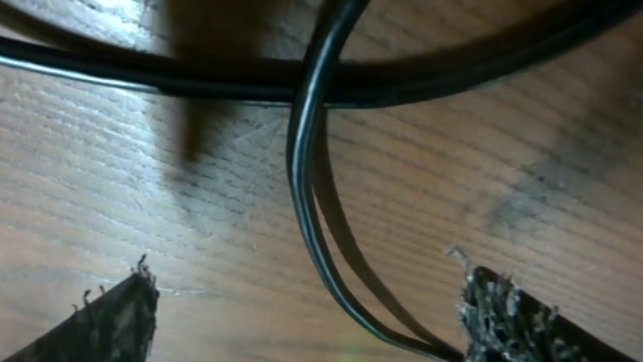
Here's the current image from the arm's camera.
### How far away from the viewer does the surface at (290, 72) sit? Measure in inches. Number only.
2.8

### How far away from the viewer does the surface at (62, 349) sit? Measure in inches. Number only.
2.5

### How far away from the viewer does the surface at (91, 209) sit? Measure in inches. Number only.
4.1

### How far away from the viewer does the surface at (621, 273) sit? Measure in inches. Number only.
4.7

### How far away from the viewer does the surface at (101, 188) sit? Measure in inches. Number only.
3.8

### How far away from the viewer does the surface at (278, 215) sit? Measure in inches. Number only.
4.1

